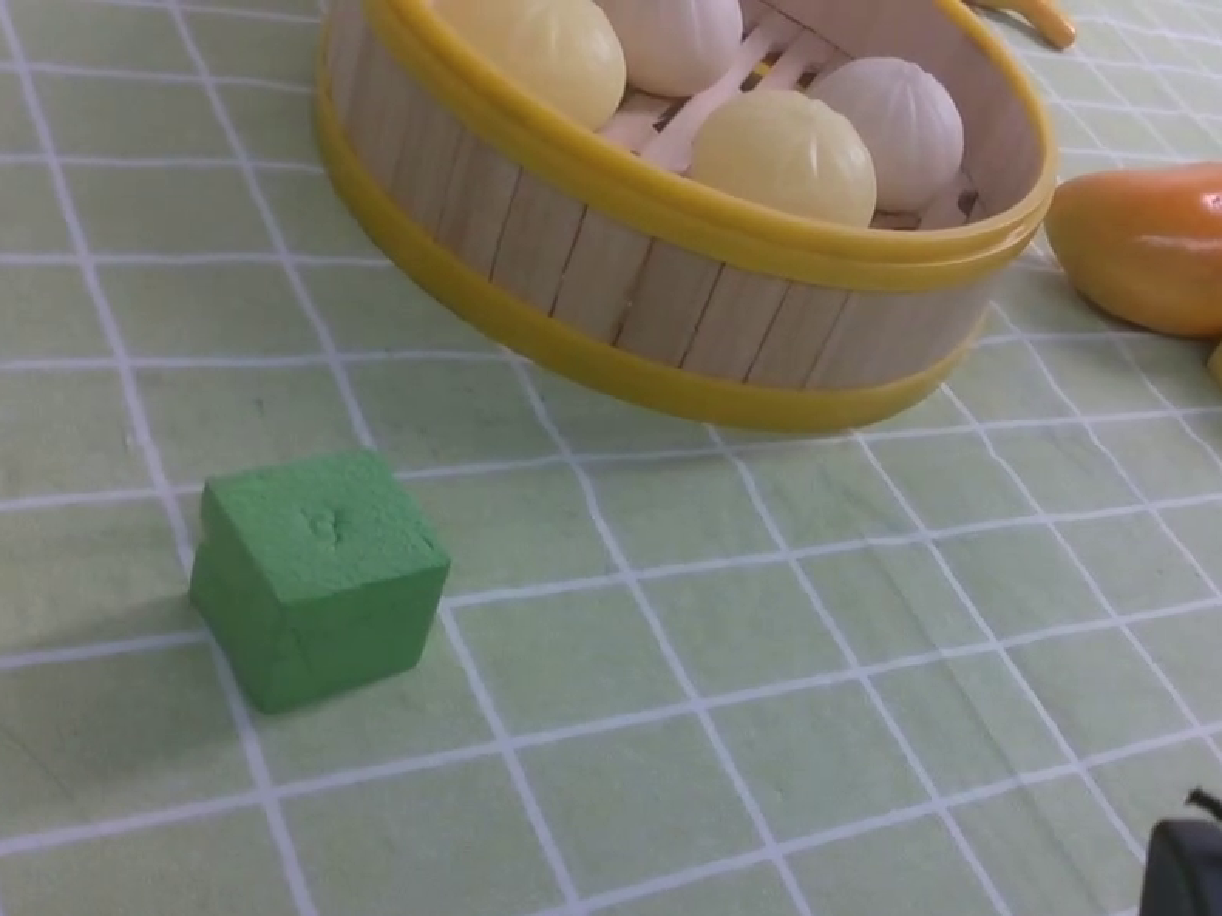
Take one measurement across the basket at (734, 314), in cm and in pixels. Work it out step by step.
Real size: about 20.1 cm
Opposite edges: (356, 216), (1043, 216)
Apparent size = 1043 - 356 = 687 px
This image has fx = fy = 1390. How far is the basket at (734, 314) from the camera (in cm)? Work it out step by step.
Distance from the camera = focal length * real size / apparent size = 1390 * 20.1 / 687 = 40.7 cm
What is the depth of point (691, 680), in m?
0.338
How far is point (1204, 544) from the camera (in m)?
0.482
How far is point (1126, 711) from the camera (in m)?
0.398
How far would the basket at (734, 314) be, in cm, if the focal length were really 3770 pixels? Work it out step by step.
Distance from the camera = focal length * real size / apparent size = 3770 * 20.1 / 687 = 110.3 cm
